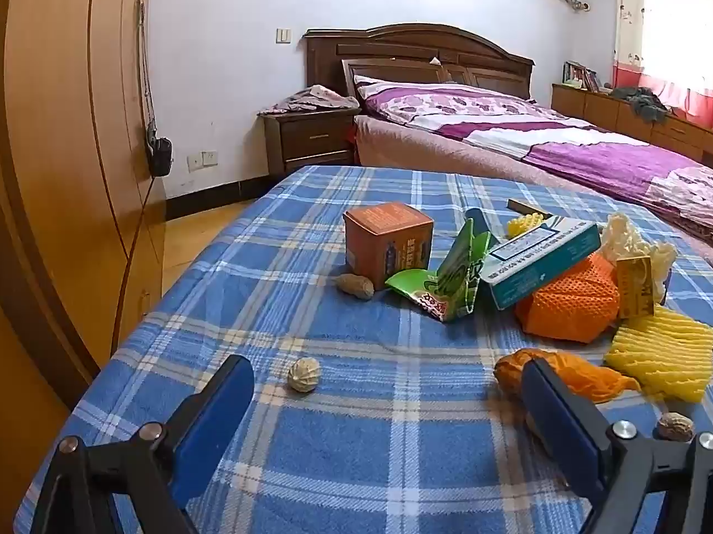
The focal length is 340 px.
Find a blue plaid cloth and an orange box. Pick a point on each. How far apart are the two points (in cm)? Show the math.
Blue plaid cloth: at (394, 451), depth ≈ 13.5 cm
Orange box: at (388, 244), depth ≈ 22.3 cm
Gap in the image plane ≈ 9.6 cm
Depth gap = 22.3 − 13.5 = 8.8 cm
Distance = √(gap in the image plane² + depth gap²) = √(9.6² + 8.8²) = 13.0 cm
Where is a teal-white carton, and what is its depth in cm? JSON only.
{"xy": [538, 258], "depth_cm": 19.6}
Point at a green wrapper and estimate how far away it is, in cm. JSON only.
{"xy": [449, 280], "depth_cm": 22.7}
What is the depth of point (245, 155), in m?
1.775
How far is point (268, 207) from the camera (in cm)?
35.4
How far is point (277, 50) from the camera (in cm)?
157.6
